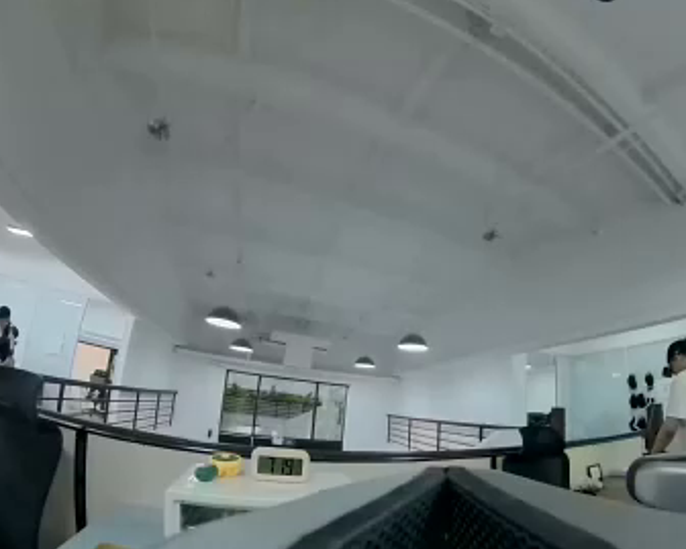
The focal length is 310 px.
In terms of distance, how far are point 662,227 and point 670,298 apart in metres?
0.85

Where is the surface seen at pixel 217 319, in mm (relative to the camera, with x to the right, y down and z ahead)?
(-1809, 604, 4477)

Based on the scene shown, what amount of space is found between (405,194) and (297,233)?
1790 mm

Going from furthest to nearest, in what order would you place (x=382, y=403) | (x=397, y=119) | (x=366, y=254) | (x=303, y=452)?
1. (x=382, y=403)
2. (x=366, y=254)
3. (x=397, y=119)
4. (x=303, y=452)

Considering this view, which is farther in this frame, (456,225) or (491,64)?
(456,225)

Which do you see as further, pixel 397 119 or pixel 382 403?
pixel 382 403

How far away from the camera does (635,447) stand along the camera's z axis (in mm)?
1486

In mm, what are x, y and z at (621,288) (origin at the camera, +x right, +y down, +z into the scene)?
(3112, 76, 2557)

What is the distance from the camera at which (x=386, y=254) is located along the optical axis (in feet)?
15.56

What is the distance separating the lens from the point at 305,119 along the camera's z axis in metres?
2.92

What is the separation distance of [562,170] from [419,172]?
1526mm

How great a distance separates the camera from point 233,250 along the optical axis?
16.904ft

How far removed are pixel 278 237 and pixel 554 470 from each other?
4471 mm

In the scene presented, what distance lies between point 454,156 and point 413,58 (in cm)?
109.5

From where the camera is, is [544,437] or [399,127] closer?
[544,437]

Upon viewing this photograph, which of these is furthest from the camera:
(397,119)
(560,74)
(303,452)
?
(397,119)

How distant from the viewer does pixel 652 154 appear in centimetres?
176.8

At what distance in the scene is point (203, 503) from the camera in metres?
0.51

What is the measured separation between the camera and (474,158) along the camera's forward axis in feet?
9.33

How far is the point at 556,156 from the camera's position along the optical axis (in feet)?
8.12

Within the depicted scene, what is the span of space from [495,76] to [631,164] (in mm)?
1492

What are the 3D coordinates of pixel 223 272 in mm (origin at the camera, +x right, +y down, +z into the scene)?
(-2160, -60, 5736)

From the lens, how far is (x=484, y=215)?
357.4cm
